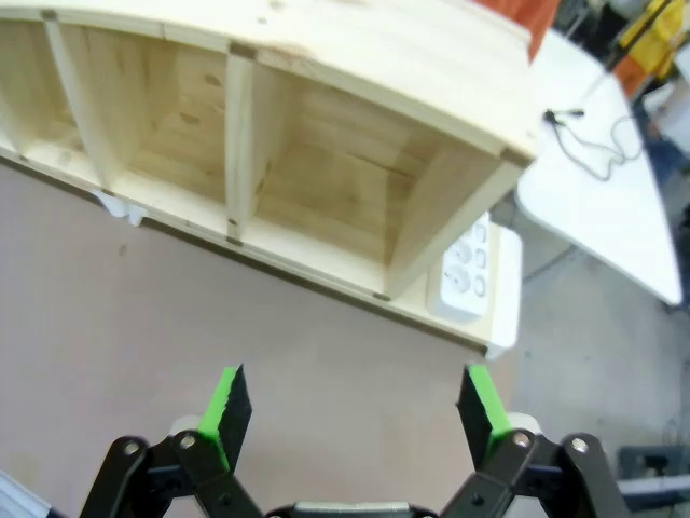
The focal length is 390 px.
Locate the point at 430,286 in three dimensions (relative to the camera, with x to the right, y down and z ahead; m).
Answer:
(0.109, 0.024, 0.493)

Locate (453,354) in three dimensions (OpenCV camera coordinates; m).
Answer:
(0.153, 0.123, 0.532)

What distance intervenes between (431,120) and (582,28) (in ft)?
12.309

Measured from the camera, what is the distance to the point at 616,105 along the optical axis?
117.1 centimetres

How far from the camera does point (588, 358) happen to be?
171.2cm

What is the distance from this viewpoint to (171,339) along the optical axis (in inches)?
17.52

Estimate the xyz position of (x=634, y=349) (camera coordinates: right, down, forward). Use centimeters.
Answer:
(173.1, 48.6, 185.2)

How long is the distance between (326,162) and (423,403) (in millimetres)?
352

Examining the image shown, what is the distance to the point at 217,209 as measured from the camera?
18.03 inches

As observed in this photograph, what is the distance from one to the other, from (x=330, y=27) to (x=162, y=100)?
0.336 m

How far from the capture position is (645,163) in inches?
40.74

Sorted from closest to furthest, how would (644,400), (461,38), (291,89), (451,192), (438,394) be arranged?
(461,38) < (451,192) < (291,89) < (438,394) < (644,400)

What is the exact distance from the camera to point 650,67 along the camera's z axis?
6.987 ft

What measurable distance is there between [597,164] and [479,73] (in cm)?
88.9

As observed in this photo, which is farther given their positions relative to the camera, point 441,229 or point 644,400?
point 644,400

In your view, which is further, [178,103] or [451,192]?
[178,103]

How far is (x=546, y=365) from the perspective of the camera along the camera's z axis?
5.327ft

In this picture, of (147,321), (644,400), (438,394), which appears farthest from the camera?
(644,400)

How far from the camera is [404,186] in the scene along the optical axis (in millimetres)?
542

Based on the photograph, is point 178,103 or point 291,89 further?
point 178,103

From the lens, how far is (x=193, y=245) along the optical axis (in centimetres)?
50.4

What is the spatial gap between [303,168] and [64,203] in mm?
368

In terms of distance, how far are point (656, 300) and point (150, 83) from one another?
117.86 inches
